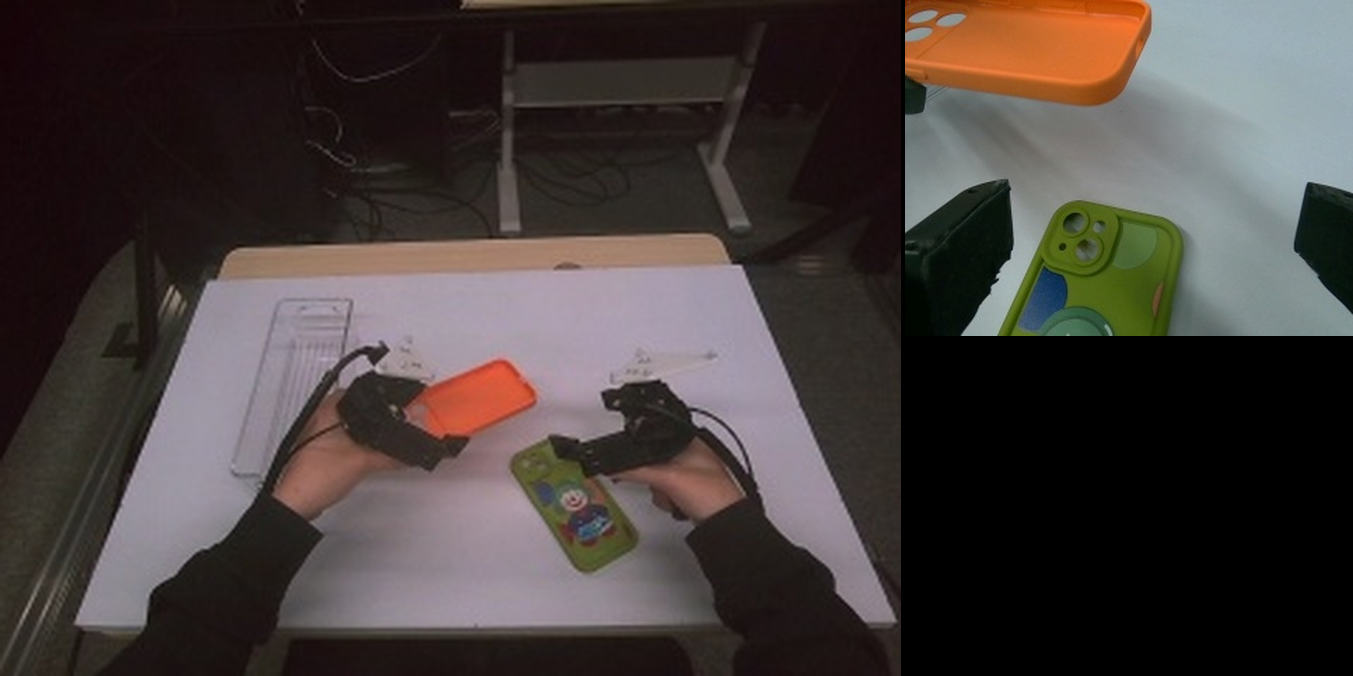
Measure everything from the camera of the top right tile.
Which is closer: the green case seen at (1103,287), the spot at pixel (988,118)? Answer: green case seen at (1103,287)
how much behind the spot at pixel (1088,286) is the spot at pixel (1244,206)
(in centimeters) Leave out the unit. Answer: 2.3
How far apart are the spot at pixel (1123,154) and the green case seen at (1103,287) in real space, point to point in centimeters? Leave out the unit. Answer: 9.0
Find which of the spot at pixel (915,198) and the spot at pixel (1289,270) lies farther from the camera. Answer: spot at pixel (915,198)
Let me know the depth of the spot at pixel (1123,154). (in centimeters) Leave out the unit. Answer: 20.7
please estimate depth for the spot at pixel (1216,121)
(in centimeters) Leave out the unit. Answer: 21.1
